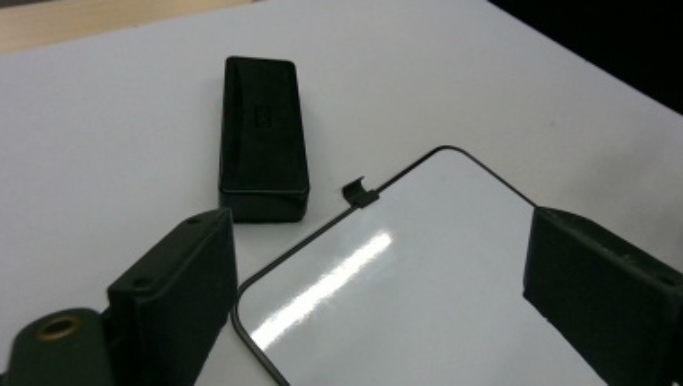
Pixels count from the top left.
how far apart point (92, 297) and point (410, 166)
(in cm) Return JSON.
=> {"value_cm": 20.5}
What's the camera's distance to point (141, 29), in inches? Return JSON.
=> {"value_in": 12.9}
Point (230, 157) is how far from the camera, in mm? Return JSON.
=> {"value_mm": 223}
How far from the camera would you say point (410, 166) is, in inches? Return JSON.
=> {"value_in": 11.0}
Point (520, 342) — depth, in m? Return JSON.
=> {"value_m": 0.205}
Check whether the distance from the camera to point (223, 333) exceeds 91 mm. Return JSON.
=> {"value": true}
